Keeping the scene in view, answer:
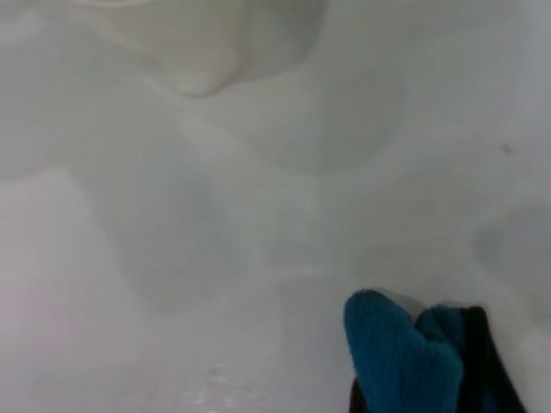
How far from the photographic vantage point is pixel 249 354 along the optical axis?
22.0cm

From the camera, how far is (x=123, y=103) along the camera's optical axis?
22.6 cm

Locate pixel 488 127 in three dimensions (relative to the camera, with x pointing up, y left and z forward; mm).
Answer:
(33, -86, 217)

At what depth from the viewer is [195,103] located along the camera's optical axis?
224 mm

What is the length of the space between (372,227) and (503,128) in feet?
0.221

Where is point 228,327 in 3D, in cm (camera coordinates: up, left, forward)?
(-5.1, 2.2, 22.1)

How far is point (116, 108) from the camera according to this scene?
22.6cm

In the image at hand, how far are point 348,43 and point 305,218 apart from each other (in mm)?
76

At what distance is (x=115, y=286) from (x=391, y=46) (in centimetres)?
15.4

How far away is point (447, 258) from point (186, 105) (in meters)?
0.128

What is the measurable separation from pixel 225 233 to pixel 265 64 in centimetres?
7.4

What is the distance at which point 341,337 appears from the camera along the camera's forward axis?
21.9 cm

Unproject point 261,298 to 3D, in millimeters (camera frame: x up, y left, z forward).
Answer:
(-38, 9, 221)

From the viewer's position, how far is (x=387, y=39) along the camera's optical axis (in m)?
0.219

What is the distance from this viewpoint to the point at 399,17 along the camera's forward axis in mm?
218

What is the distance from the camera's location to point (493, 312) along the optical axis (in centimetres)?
21.5

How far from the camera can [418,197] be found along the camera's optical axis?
21.9 cm

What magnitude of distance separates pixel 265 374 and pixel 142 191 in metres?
0.094
